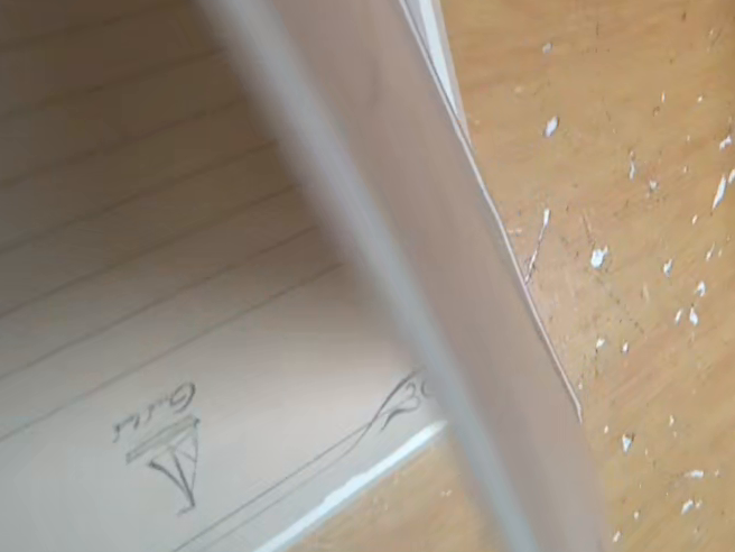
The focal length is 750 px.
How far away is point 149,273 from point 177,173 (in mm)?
23

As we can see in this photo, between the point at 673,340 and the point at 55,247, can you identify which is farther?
the point at 673,340

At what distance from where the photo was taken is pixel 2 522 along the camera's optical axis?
0.198m

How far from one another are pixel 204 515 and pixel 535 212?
0.405ft

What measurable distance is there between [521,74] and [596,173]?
0.048 m

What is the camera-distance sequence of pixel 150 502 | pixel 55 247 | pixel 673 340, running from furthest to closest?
pixel 673 340 → pixel 150 502 → pixel 55 247

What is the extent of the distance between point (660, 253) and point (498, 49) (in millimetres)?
110

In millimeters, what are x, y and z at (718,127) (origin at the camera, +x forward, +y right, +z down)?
(283, 144, -57)

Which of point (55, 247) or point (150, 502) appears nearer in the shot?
point (55, 247)

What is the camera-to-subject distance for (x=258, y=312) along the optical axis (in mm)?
212

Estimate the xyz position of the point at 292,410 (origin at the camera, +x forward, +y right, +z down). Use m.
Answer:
(0.224, -0.017, 0.033)

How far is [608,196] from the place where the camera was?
26.2 cm

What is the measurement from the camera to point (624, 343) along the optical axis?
28.4 cm

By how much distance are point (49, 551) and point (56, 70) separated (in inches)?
3.97

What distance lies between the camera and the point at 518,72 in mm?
232

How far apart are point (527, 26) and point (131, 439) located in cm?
15.0

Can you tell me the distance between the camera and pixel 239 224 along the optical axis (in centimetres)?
20.4

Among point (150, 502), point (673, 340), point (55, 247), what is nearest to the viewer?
point (55, 247)

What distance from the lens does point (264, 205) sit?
0.674ft

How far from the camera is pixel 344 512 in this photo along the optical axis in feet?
0.786

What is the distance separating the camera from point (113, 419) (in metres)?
0.203

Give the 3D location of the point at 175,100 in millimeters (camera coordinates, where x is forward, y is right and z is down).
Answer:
(190, -41, -39)
